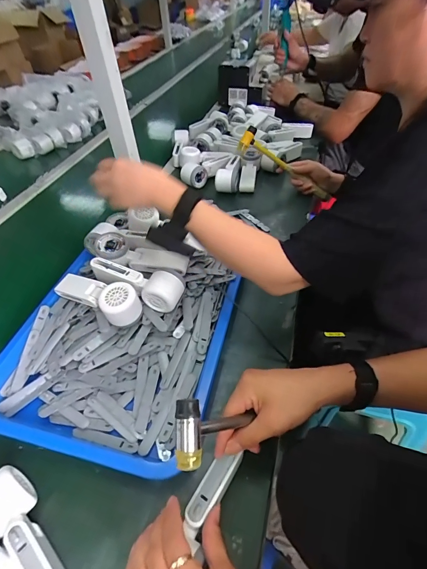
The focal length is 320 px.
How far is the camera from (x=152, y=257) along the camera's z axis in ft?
1.867

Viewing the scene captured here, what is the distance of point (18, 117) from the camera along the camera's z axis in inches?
54.66

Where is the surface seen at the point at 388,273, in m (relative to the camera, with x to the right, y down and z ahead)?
(0.265, -0.016, 0.481)

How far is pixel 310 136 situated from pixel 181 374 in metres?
0.944

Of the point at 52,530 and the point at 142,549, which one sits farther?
the point at 52,530

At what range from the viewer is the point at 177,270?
558mm

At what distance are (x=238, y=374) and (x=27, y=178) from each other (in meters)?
1.235

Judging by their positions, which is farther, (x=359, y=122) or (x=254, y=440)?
(x=359, y=122)

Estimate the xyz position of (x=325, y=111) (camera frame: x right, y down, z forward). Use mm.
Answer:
(355, -547, 1011)

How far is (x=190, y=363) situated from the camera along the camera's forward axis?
18.48 inches

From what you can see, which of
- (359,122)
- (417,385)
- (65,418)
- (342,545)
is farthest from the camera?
(359,122)

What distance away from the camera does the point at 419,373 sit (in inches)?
14.47

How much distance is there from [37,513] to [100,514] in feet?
0.238

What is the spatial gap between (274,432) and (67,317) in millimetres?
378

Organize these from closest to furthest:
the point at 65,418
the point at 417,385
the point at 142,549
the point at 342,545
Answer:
1. the point at 142,549
2. the point at 342,545
3. the point at 417,385
4. the point at 65,418

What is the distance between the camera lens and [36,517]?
36.0 centimetres

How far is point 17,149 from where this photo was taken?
1.109 metres

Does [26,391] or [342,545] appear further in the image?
[26,391]

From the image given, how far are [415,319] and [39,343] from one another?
0.654 m

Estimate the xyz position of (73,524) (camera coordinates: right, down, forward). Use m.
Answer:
(-0.160, 0.276, 0.358)

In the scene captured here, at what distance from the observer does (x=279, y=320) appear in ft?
1.788

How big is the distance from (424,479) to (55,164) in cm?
136.6

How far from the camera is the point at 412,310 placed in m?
0.571
